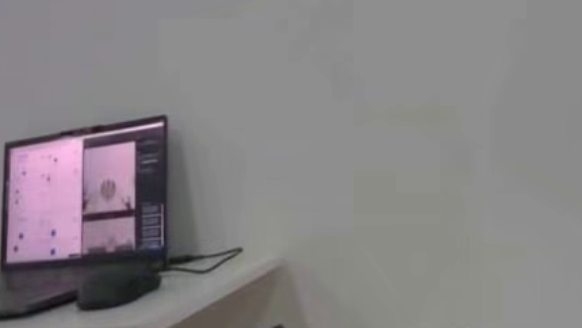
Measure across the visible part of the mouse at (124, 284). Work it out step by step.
True size ≈ 9.5 cm
Edge pixels: (78, 296), (158, 276)
Size in the image = √((158 - 78)² + (296 - 276)²) = 82 px
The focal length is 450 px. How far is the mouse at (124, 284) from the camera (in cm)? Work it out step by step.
Distance = focal length × true size / size in the image = 450 × 9.5 / 82 = 52.1 cm
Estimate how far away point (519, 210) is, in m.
0.644
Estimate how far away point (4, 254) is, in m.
0.824
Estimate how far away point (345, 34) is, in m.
0.685
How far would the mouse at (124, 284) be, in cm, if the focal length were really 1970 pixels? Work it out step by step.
Distance = focal length × true size / size in the image = 1970 × 9.5 / 82 = 228.2 cm
